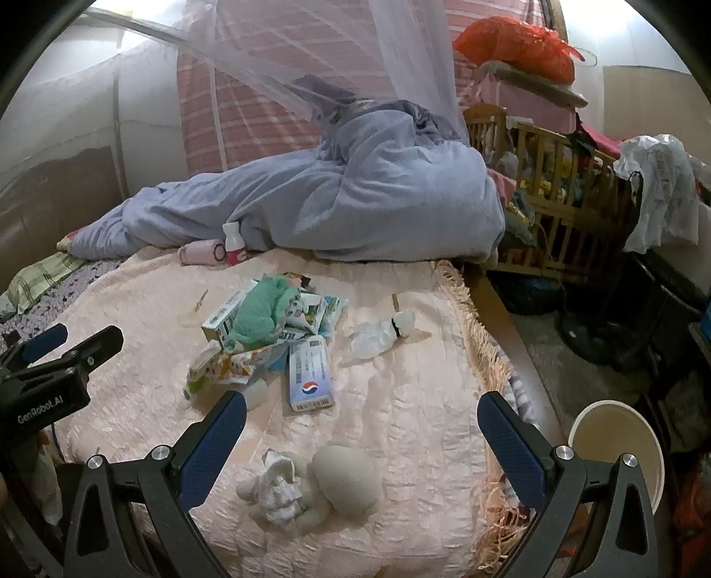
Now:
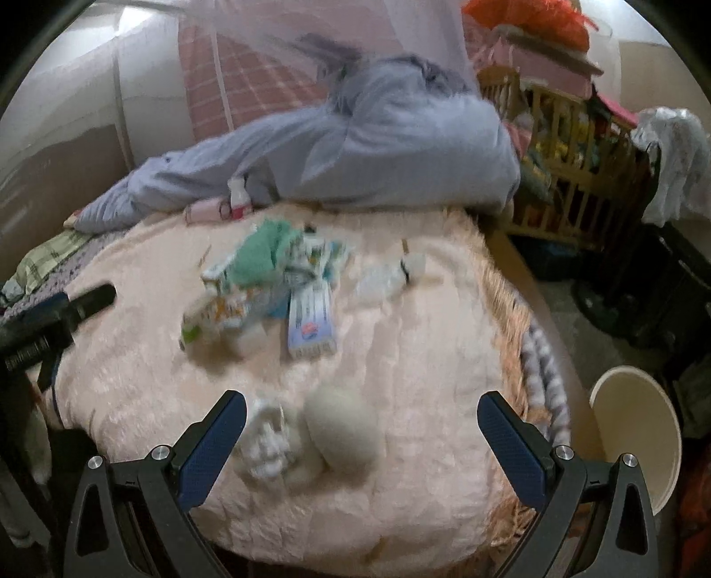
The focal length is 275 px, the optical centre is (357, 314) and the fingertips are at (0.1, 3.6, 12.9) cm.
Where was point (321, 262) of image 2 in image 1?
[317, 318]
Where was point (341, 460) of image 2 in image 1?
[346, 505]
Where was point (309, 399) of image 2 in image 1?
[316, 454]
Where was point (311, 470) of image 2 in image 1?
[319, 514]
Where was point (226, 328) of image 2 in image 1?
[232, 384]
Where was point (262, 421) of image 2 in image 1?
[276, 474]
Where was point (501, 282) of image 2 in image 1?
[484, 335]
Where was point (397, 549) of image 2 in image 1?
[396, 576]
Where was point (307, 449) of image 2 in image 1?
[316, 497]
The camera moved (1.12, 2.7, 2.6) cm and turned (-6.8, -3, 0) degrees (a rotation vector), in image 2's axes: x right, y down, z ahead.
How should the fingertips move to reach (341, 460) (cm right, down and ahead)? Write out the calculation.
Match in image 1: (346, 505)
Lens distortion: noticeable, but triangulation still works here
Corrected for the turn = (346, 505) rotated by (6.8, 3, 0) degrees = (361, 460)
Shift in x = 361 - 341 = 20 px
Pixels from centre = 361 - 357 = 4 px
Depth = (focal length × move right - pixels from centre × move ahead) / shift = (275 × 1.12 - 4 × 2.6) / 20 = (308 - 10.4) / 20 = 297.6 / 20 = 14.9 cm
Right of the camera ≈ -0.9 cm
Down from the camera ≈ 8.8 cm
Offset = (right, down, depth) - fingertips = (-0.9, 8.8, 14.9) - (0.1, 3.6, 12.9) = (-1.0, 5.2, 2.0) cm
Between the fingers? no
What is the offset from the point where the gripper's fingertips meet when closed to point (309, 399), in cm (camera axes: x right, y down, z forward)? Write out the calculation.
Match in image 1: (316, 454)
Lens distortion: too large to triangulate
Depth by eye ≈ 17.0 cm
Right of the camera ≈ -3.1 cm
Down from the camera ≈ 5.5 cm
Offset = (right, down, depth) - fingertips = (-3.1, 5.5, 17.0) - (0.1, 3.6, 12.9) = (-3.2, 1.9, 4.1) cm
Between the fingers? no
